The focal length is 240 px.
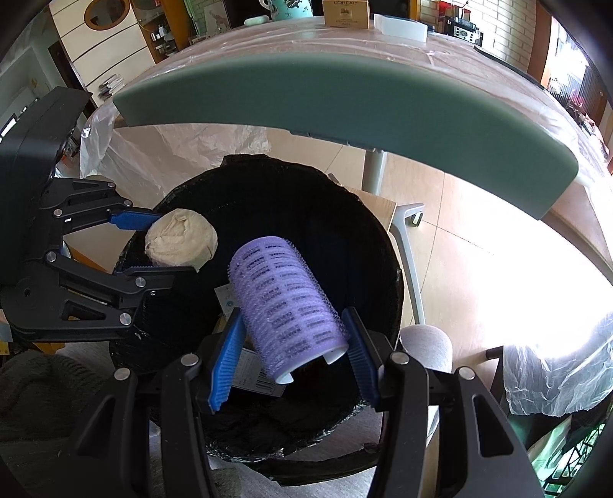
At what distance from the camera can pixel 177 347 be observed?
0.721 feet

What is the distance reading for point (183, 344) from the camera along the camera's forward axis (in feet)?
0.755

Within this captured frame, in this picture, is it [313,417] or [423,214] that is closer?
[313,417]

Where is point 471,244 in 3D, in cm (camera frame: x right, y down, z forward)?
(80.3, -6.1, 85.0)

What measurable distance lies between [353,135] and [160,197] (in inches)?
14.74

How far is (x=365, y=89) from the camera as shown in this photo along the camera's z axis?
2.61 inches

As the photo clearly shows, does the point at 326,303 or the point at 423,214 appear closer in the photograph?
the point at 326,303

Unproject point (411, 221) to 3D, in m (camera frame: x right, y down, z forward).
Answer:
(0.510, -0.160, 0.938)

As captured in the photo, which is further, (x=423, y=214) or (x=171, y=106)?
(x=423, y=214)

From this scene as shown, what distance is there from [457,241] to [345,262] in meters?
0.971

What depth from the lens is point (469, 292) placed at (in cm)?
76.5

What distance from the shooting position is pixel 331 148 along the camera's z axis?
117.6 centimetres

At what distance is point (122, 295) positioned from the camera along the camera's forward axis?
107mm

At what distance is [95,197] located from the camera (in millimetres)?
134

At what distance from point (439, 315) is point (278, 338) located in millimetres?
881

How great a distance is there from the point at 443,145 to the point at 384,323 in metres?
0.107

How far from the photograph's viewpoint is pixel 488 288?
75.4cm

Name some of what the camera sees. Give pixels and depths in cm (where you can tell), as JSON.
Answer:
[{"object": "green-edged table", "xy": [345, 100], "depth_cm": 7.4}, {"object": "purple hair roller", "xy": [285, 306], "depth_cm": 10.1}, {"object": "white box", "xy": [400, 27]}, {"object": "tissue", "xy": [179, 241], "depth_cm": 15.4}, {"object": "grey table leg", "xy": [373, 172], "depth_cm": 60.7}]
